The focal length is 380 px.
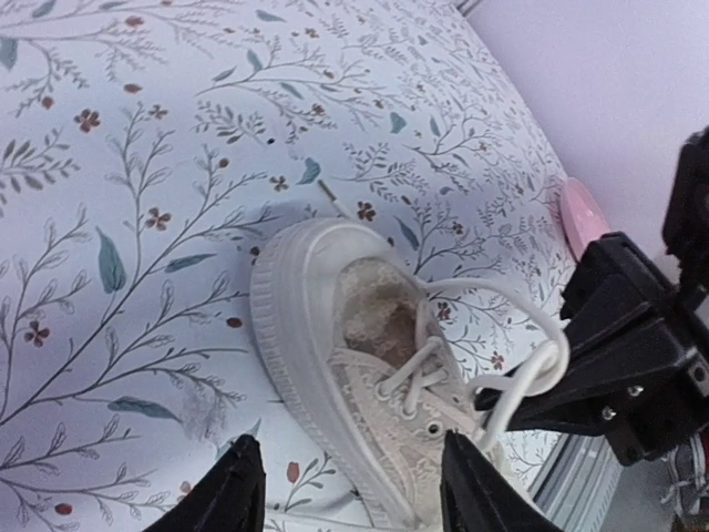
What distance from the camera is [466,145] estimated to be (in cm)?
40.7

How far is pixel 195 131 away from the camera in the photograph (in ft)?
0.70

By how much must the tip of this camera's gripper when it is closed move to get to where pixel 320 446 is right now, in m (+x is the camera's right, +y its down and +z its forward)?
(-0.017, 0.046, 0.089)

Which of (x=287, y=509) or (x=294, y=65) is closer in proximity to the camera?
(x=287, y=509)

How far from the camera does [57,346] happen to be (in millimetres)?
132

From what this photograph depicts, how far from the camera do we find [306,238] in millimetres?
174

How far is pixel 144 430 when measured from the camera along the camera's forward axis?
143 mm

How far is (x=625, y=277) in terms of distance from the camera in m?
0.13

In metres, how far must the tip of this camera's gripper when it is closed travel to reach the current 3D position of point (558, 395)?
0.07

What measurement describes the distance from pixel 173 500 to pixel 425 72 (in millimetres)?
483

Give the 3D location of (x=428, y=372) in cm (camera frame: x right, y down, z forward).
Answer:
(3.8, 5.6, 18.1)

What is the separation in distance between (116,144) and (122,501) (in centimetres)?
18.5

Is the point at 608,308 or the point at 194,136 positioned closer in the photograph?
the point at 608,308

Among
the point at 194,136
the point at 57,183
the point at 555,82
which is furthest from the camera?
the point at 555,82

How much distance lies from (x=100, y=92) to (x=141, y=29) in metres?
0.07

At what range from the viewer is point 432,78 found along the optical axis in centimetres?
43.0

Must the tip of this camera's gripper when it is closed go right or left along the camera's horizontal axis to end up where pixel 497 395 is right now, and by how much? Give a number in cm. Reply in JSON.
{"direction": "right", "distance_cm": 5.1}

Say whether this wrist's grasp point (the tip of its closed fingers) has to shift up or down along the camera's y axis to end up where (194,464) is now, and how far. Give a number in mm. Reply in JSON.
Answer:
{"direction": "down", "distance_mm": 44}

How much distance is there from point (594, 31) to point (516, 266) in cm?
54.4

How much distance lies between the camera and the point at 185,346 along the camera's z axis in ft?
0.56

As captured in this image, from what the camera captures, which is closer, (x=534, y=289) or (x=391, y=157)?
(x=391, y=157)

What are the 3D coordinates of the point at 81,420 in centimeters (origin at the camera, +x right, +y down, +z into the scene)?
(-11.9, 7.1, 12.7)

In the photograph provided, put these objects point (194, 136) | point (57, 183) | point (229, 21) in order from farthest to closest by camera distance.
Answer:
1. point (229, 21)
2. point (194, 136)
3. point (57, 183)

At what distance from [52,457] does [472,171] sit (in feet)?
1.39

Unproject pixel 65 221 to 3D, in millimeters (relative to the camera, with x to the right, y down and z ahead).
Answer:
(-144, -20, 152)

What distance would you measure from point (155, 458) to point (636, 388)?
8.11 inches

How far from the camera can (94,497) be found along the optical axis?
0.12 meters
